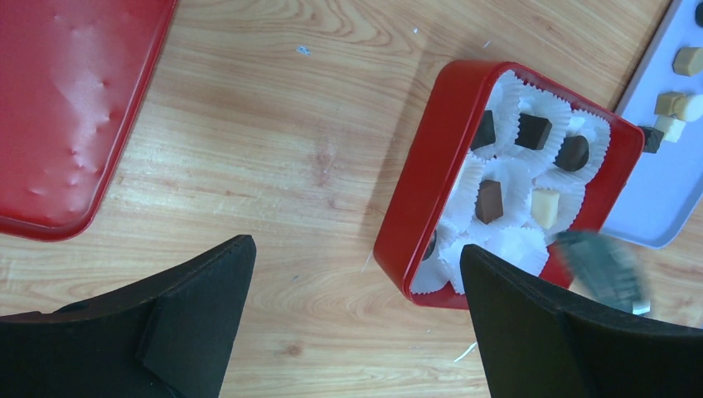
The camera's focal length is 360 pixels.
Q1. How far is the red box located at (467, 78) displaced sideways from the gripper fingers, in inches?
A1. Right by 3 in.

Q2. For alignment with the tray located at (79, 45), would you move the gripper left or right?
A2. Left.

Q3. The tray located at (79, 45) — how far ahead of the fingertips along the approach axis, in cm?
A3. Approx. 10 cm.

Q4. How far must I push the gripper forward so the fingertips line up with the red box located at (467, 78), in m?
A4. Approx. 0.14 m.

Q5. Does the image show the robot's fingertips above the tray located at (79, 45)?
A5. No.

